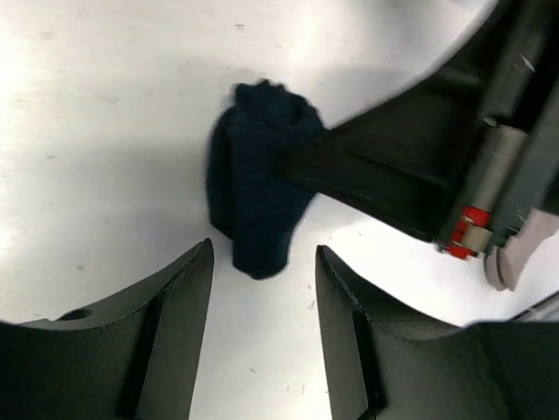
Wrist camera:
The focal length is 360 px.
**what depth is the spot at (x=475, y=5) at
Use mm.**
298

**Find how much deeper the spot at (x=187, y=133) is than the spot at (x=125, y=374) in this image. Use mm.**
115

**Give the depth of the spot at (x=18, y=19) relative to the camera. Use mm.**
136

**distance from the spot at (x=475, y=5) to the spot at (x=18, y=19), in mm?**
328

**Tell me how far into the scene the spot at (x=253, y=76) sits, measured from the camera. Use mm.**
196

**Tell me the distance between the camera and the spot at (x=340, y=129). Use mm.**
157

